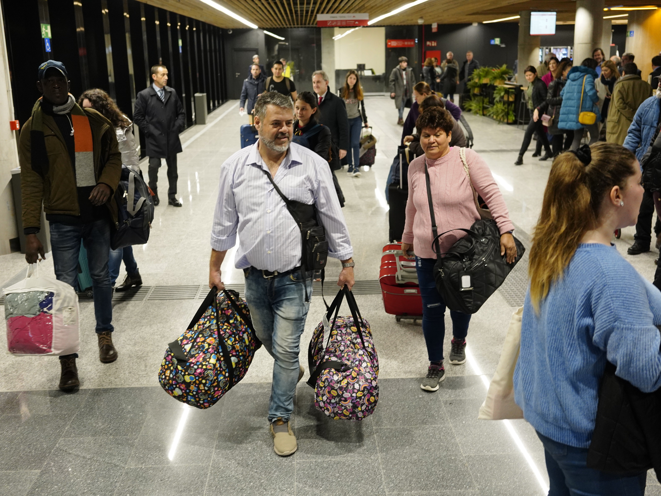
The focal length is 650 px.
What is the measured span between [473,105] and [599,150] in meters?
20.0

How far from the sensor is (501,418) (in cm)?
214

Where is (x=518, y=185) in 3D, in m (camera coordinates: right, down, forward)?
(2.67, -0.89, 9.29)

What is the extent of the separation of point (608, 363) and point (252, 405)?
2.25 metres

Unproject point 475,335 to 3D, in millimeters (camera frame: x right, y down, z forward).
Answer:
(975, 589, 4381)

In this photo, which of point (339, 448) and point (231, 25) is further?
point (231, 25)

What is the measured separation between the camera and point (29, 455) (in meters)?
3.06

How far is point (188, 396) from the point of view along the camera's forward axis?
9.59 feet

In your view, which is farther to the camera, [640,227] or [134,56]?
[134,56]

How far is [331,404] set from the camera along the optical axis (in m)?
2.92

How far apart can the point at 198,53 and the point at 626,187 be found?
22.1 m

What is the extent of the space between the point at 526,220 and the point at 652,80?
9171 millimetres

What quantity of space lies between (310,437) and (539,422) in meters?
1.61

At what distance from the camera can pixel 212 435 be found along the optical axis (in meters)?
3.22

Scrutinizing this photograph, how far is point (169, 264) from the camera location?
5.99m

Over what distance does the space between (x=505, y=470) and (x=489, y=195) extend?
1.34m

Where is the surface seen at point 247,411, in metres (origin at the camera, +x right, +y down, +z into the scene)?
(-0.45, 0.87, 3.45)

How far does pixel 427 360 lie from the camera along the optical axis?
160 inches

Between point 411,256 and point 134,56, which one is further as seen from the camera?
point 134,56

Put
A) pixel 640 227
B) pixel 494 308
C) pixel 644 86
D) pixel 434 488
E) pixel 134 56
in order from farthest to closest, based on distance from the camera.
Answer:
pixel 134 56 > pixel 644 86 > pixel 640 227 > pixel 494 308 > pixel 434 488

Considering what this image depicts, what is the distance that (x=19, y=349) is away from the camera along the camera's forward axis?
339 cm

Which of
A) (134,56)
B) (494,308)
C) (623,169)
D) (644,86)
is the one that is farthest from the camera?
(134,56)

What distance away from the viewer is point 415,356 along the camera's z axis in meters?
4.11
